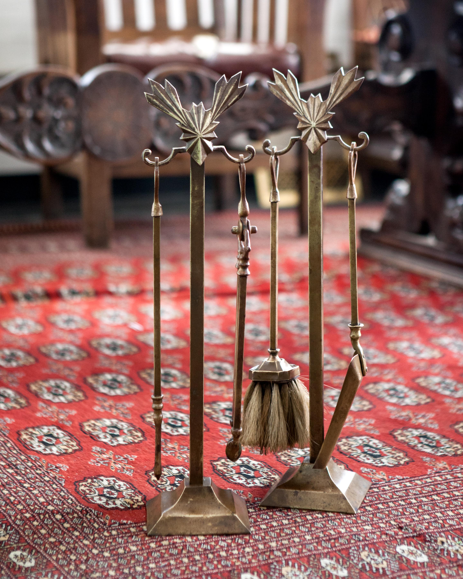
1. Work out how far the brass tool stand located at (195, 490) is from the camera's viewpoint. [feet] Just the number.
5
2. depth from camera for the brass fireplace tool set located at (271, 377)
[feet] Just the number.
5
3. How broad is the brass fireplace tool set located at (271, 377) (feet)? Just the number.
1
4. How long is the brass tool stand located at (195, 490), as best you can tell (feet)? Just the number.
2
5. Distance of the brass hearth brush located at (274, 374) from the lens (feet)? Just the number.
5
6. Going by actual dimensions, which is the bigger object here, the brass fireplace tool set located at (271, 377) or the brass hearth brush located at (274, 374)?
brass fireplace tool set
